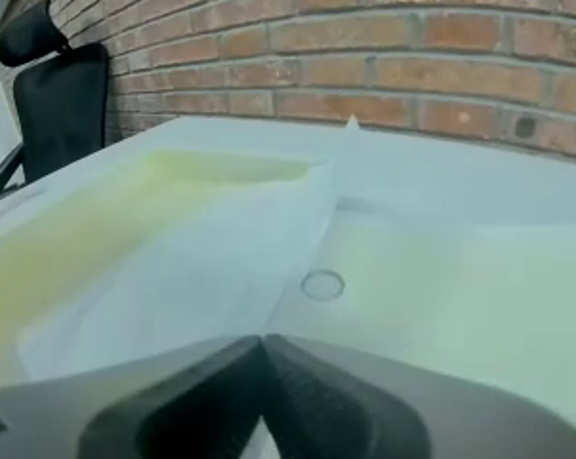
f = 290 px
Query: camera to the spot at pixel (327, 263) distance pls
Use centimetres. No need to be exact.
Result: Approx. 22 cm.
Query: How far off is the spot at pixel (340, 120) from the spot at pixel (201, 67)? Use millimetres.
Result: Approx. 332 mm.
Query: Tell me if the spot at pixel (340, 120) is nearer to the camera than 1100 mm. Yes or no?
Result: Yes.
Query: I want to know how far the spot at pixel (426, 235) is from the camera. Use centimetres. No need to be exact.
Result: Approx. 23 cm.
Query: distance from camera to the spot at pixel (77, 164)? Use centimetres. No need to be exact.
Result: Approx. 45 cm.
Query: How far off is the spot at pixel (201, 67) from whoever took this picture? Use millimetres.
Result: Approx. 539 mm.
